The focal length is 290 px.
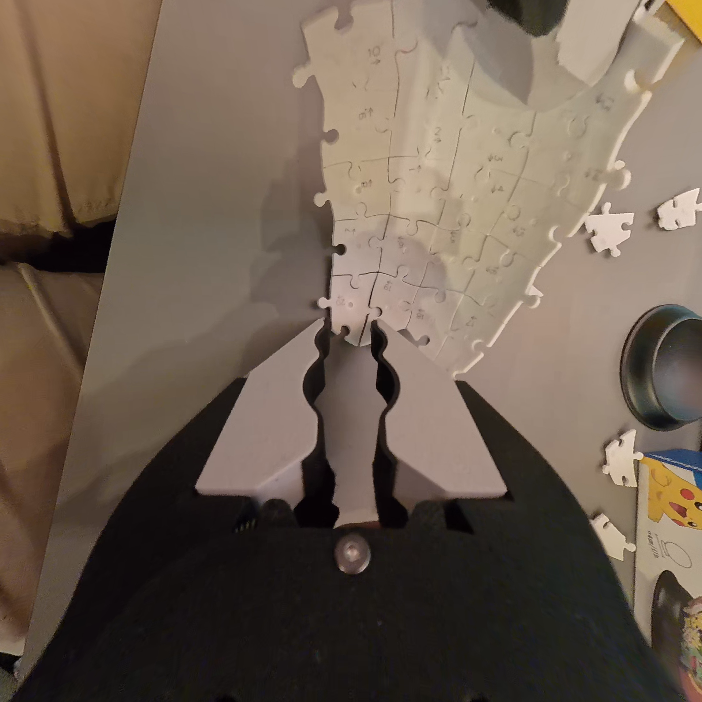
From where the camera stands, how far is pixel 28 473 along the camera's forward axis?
0.155m

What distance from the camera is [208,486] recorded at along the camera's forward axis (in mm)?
63

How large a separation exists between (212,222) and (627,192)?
0.868ft

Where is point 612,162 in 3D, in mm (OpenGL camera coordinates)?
(77, 55, -86)

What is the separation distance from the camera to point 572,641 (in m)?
0.041

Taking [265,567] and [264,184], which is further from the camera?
[264,184]

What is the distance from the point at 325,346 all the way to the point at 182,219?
0.299 ft

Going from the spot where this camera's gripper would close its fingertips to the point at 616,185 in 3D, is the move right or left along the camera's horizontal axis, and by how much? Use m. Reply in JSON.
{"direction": "right", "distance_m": 0.079}

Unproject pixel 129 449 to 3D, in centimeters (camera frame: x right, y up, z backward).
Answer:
(-10.1, -4.5, -13.5)

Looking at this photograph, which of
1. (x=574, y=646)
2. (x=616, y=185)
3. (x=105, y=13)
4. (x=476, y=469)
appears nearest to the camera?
(x=574, y=646)

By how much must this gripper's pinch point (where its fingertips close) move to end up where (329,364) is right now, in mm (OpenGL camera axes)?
(-12, -22, -4)

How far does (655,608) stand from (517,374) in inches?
7.49

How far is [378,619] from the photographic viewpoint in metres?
0.043

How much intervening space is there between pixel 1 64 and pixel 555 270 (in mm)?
331

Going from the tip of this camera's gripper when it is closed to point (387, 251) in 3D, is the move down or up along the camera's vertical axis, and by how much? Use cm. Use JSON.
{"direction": "up", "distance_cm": 3.5}

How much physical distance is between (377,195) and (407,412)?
10.4 centimetres

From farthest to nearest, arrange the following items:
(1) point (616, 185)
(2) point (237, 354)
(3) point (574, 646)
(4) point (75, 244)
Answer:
(4) point (75, 244), (2) point (237, 354), (1) point (616, 185), (3) point (574, 646)

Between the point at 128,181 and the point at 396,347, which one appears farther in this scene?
the point at 128,181

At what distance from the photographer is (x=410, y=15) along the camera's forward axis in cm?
9.0

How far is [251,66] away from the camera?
142mm

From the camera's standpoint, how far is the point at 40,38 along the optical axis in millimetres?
159

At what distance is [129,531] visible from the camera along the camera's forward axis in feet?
0.182

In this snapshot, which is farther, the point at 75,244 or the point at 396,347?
the point at 75,244

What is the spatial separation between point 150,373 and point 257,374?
0.074 metres

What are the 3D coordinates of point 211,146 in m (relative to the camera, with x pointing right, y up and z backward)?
(-0.066, 0.097, -0.139)

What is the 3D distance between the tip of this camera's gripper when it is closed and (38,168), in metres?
0.215

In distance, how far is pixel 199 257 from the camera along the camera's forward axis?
0.458ft
